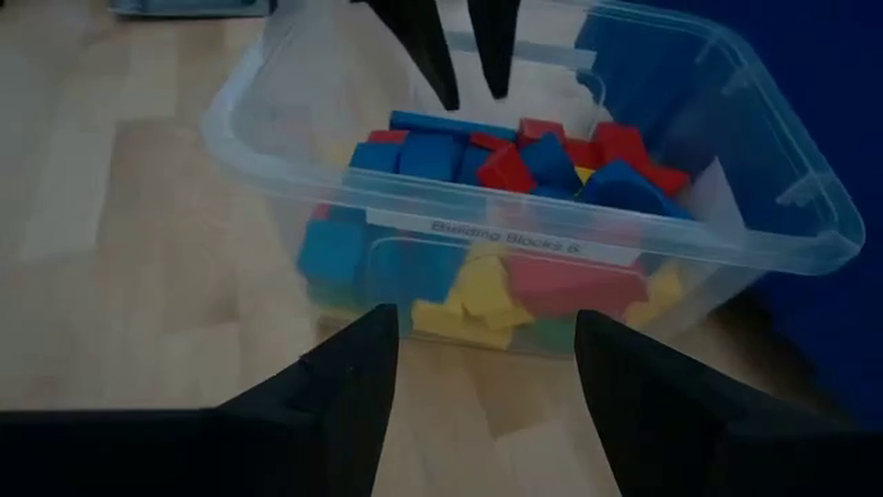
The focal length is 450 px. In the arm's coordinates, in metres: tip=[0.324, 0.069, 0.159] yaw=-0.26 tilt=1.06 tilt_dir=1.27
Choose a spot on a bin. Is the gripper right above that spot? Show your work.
Bin: pixel (489, 260)
Spot straight below the gripper: (437, 486)
Error right in the image ≈ 0.014 m
Error up in the image ≈ 0.069 m
Image right, in the arm's axes = (cos(yaw), sin(yaw)) = (cos(-0.26), sin(-0.26)) = (0.966, -0.257)
Image up, in the arm's axes = (-sin(yaw), cos(yaw)) = (0.257, 0.966)
Move = error right · image right + error up · image up = 0.014 · (0.966, -0.257) + 0.069 · (0.257, 0.966) = (0.031, 0.063) m
Target = tip + move = (0.324, 0.069) + (0.031, 0.063) = (0.355, 0.132) m
Distance to move = √(0.031² + 0.063²) = 0.070 m
Lined up (within 0.02 m)? 0.070 ≥ 0.02, so no
